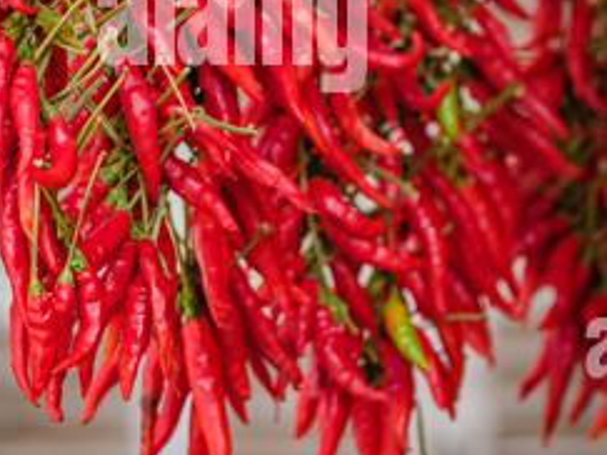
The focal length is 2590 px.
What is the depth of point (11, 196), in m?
0.81
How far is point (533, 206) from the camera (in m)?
1.09
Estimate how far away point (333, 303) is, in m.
0.94
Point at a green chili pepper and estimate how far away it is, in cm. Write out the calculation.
Pixel: (403, 331)
Edge pixels: (390, 291), (418, 368)
Size in pixels = sqrt((418 - 390)^2 + (368 - 291)^2) = 82 px
Actual size ≈ 3.1 cm
Distance from the camera = focal length * actual size / size in pixels = 2590 * 3.1 / 82 = 97.9 cm
